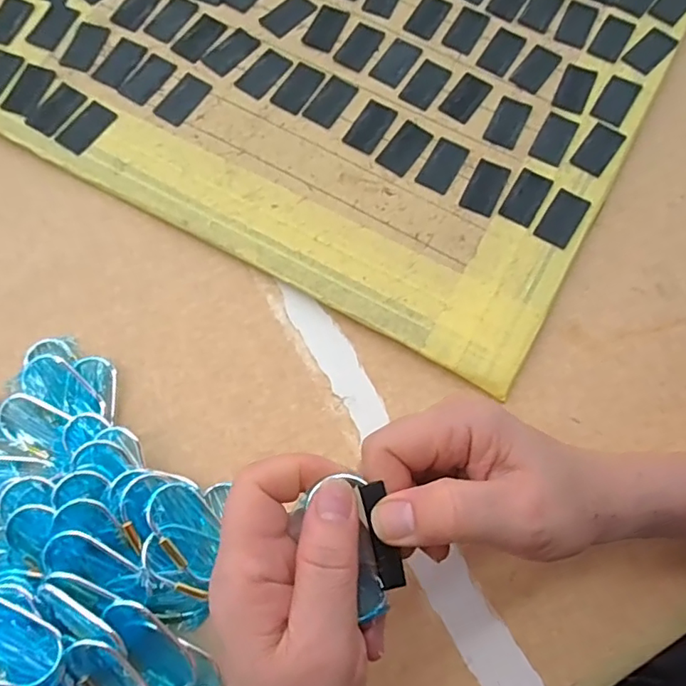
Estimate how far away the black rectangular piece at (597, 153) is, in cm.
38.5
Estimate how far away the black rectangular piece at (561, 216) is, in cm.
36.7
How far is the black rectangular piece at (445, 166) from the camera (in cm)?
38.1
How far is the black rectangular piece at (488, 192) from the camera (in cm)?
37.7
